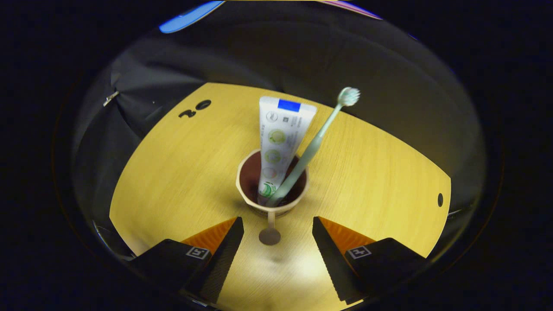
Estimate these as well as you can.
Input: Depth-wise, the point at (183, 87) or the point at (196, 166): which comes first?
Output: The point at (196, 166)
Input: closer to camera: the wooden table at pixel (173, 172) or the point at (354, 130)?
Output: The wooden table at pixel (173, 172)
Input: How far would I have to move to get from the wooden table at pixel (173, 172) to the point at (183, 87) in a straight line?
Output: Approx. 40.4 centimeters
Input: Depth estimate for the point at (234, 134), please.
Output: Approx. 37.3 centimeters
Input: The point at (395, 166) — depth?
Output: Approx. 31.2 centimeters
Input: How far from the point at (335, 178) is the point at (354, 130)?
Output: Approx. 19.3 centimeters
